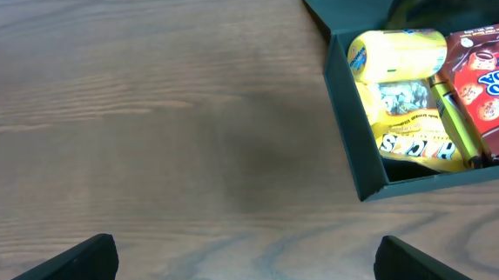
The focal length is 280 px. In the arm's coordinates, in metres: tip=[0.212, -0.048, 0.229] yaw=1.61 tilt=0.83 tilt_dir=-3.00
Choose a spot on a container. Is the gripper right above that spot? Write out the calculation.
Container: at (347, 123)
Going straight down, the gripper lands at: (265, 257)
Gap right in the picture ≈ 0.099 m
Gap up in the picture ≈ 0.147 m
Picture right, in the arm's axes = (cos(yaw), sin(yaw)) = (cos(1.61), sin(1.61)) = (-0.039, 0.999)
Picture up, in the arm's axes = (-sin(yaw), cos(yaw)) = (-0.999, -0.039)
Move = gap right * picture right + gap up * picture up = 0.099 * (-0.039, 0.999) + 0.147 * (-0.999, -0.039) = (-0.151, 0.093) m
Goal = tip + move = (0.212, -0.048) + (-0.151, 0.093) = (0.061, 0.045) m
Distance to move = sqrt((-0.151)^2 + 0.093^2) = 0.177 m
Lined up (within 0.02 m)? 0.177 >= 0.02, so no
